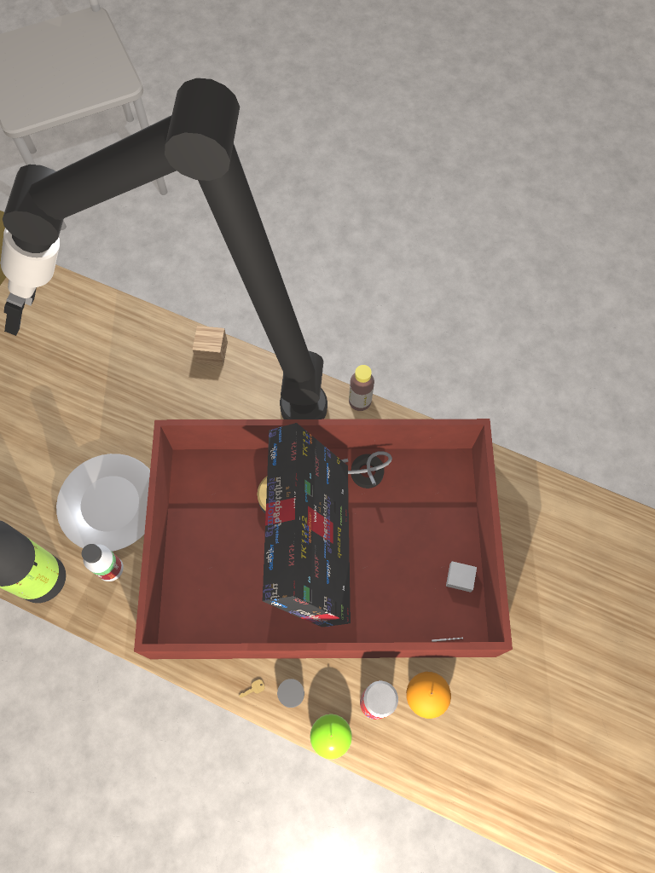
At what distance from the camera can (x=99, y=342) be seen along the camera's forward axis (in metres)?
1.514

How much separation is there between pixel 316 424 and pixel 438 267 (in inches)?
56.38

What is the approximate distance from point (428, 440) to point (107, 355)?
2.198 ft

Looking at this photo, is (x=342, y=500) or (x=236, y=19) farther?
(x=236, y=19)

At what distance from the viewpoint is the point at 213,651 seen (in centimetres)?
117.6

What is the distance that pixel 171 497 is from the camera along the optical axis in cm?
138.6

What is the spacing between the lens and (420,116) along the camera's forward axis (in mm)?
2831

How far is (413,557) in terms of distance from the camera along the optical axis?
4.415 ft

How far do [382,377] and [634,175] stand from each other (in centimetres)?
127.0

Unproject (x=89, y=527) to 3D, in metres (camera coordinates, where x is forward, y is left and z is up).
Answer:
(1.361, 0.439, -0.167)

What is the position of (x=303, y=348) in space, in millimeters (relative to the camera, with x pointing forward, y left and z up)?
(1216, 40, 145)

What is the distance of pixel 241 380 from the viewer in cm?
148.3

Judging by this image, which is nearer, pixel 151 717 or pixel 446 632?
pixel 446 632

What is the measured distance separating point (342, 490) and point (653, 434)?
1.425 metres

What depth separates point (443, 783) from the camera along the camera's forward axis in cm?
120.7

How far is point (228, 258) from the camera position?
257.6cm

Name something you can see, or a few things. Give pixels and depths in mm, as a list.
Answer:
- cylinder (291,693): 1232 mm
- key (254,688): 1258 mm

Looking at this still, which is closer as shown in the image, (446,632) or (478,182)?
(446,632)
